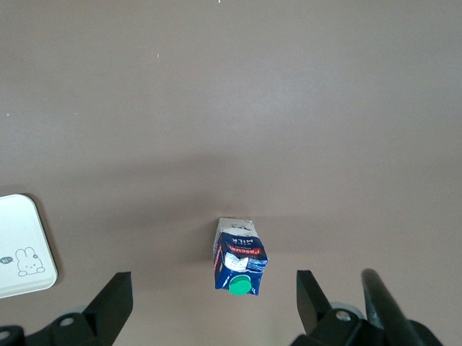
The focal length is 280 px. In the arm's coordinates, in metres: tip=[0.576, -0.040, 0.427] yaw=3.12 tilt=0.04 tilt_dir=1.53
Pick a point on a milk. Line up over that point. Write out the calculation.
Milk: pixel (240, 255)
Where the gripper would land: (225, 169)
Gap right in the picture ≈ 0.022 m
Gap up in the picture ≈ -0.106 m
Picture right, in the arm's axes = (cos(yaw), sin(yaw)) = (cos(3.12), sin(3.12)) = (-1.000, 0.022)
Picture up, in the arm's axes = (-sin(yaw), cos(yaw)) = (-0.022, -1.000)
Move = gap right × picture right + gap up × picture up = 0.022 × (-1.000, 0.022) + (-0.106) × (-0.022, -1.000) = (-0.020, 0.106) m
Target = tip + move = (0.576, -0.040) + (-0.020, 0.106) = (0.556, 0.066) m
Distance to move = √((-0.020)² + 0.106²) = 0.108 m
Lined up before moving (within 0.02 m)? 0.108 ≥ 0.02, so no
